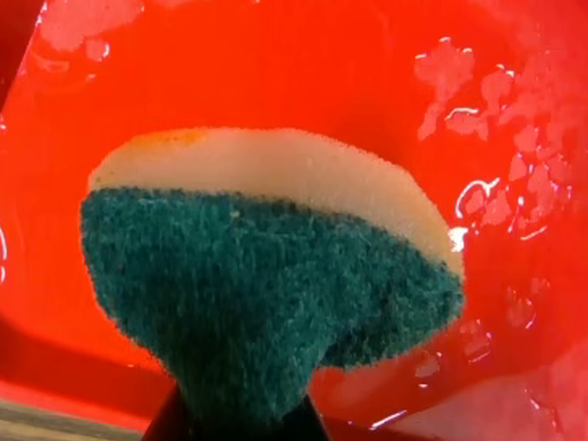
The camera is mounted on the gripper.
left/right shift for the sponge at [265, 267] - 0.4 centimeters right
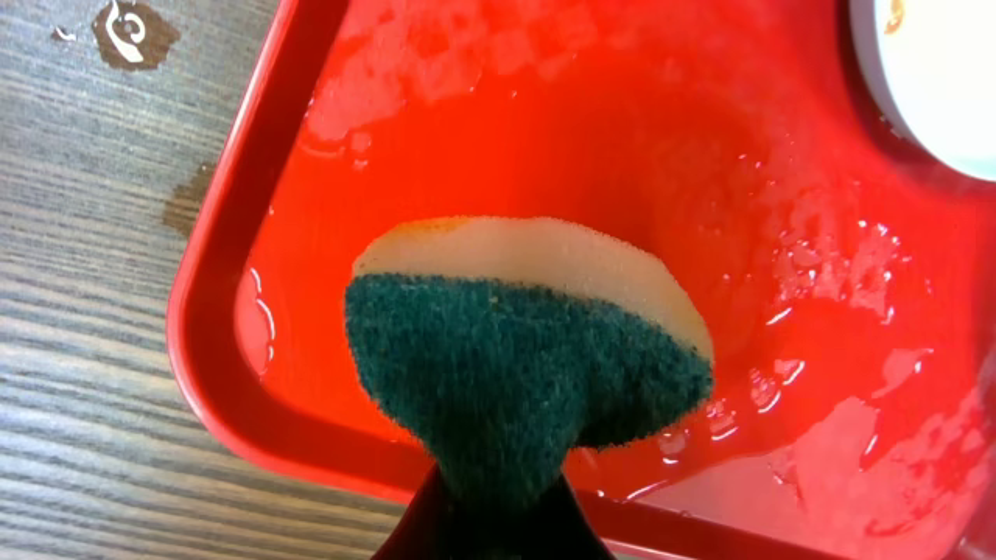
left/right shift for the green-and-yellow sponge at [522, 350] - 0.4 centimeters right
